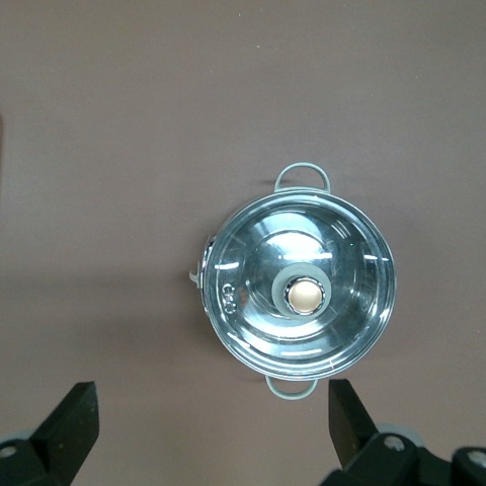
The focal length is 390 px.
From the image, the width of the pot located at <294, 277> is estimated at 24.2 centimetres.
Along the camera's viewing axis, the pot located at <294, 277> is 45.9 centimetres out.
